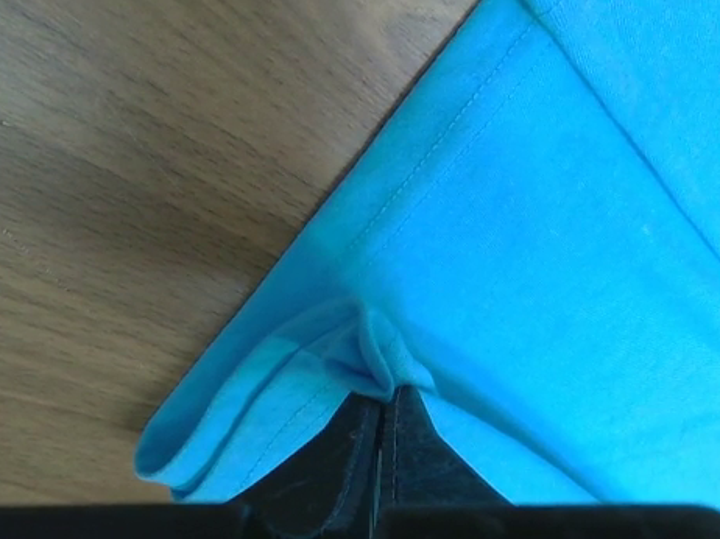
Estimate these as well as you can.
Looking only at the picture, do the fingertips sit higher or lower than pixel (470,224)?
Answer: Lower
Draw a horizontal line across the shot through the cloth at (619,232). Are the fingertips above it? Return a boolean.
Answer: False
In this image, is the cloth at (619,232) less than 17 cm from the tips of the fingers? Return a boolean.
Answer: True
